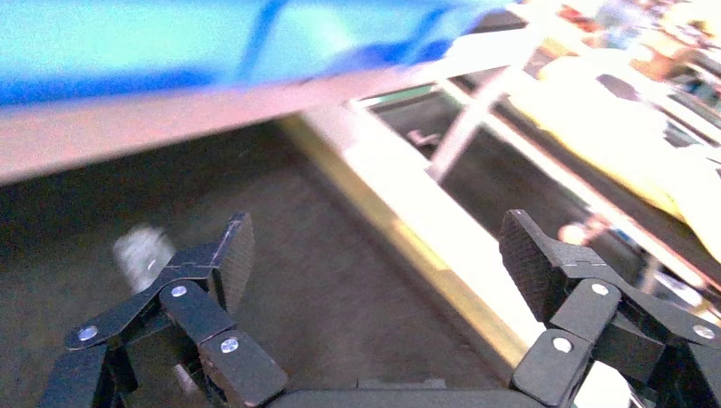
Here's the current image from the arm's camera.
Say how far point column 299, row 354 is from point column 31, row 245. In cm, please. Just the number.
Answer: 21.7
Based on this photo, what's the distance between point column 462, row 334 and point column 595, row 218 (cm)? Just the number.
Answer: 123.6
what is distance of point column 603, row 223 to the camera
In cm, please. Just the number.
Answer: 136.3
Can you measure point column 603, row 223 to point column 639, row 176 (cm)? Just the number.
Answer: 68.5
